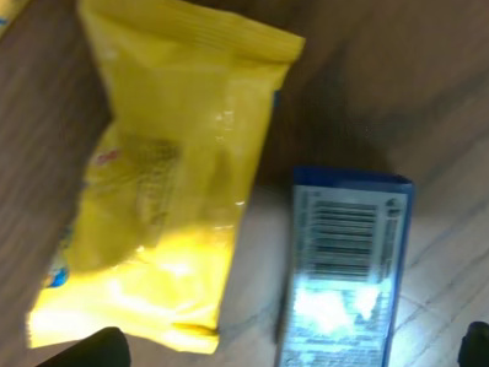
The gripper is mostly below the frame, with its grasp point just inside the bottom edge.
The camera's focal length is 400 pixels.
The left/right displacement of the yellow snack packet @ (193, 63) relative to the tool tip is 30 millimeters left.
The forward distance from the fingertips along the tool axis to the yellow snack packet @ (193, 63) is 56 millimeters.
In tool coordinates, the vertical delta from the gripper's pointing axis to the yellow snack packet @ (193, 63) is 61 millimeters up.
